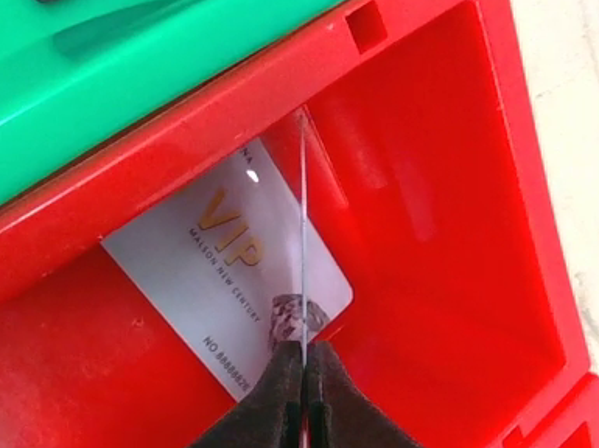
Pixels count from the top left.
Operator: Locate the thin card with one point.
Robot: (302, 217)
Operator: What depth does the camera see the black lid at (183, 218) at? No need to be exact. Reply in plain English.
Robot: The camera can't see the black lid from here.
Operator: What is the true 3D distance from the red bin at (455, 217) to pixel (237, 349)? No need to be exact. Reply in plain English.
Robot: Looks like 8 cm.
